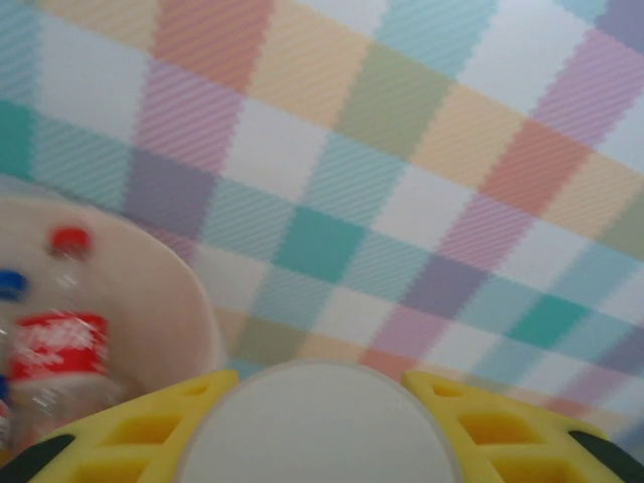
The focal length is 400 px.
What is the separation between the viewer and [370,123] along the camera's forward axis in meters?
0.386

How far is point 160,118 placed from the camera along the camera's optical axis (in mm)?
374

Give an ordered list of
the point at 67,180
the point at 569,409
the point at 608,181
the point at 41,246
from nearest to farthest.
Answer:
1. the point at 41,246
2. the point at 67,180
3. the point at 608,181
4. the point at 569,409

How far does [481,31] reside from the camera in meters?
0.345

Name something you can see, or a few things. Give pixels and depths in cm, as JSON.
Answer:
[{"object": "red-label bottle", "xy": [59, 347], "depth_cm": 28.3}]

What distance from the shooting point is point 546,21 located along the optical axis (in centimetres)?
34.3

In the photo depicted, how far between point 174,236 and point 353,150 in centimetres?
22.1

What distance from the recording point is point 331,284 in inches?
19.43

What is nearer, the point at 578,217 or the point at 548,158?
the point at 548,158

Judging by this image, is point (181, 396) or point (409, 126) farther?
point (409, 126)

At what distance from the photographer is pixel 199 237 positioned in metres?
0.448

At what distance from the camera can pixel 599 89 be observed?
0.377m

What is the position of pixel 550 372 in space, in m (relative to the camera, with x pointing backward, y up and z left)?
(-0.614, -0.204, -0.368)

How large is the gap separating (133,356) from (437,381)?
0.387 meters

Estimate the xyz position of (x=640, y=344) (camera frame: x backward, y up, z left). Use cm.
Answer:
(-58.8, -15.3, -48.7)

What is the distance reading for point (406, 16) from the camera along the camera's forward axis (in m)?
0.336

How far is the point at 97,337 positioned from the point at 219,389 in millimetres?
277

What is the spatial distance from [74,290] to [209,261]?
0.141 meters
